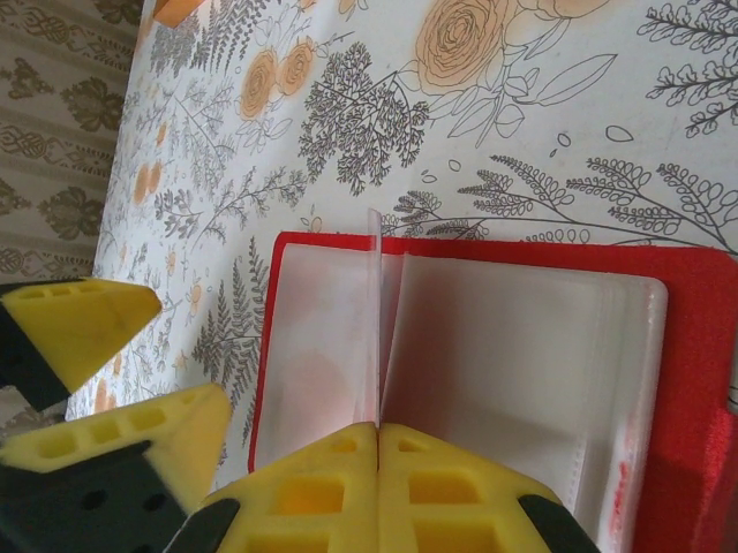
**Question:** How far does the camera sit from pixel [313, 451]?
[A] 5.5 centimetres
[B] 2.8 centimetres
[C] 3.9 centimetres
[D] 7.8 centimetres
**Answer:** [D] 7.8 centimetres

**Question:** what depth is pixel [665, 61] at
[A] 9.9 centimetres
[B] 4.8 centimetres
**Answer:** [A] 9.9 centimetres

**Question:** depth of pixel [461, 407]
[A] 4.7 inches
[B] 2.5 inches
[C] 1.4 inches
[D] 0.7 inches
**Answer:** [A] 4.7 inches

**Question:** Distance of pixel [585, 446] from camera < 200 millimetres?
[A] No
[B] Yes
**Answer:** [B] Yes

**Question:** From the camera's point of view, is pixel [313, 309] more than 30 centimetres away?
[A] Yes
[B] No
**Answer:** [B] No

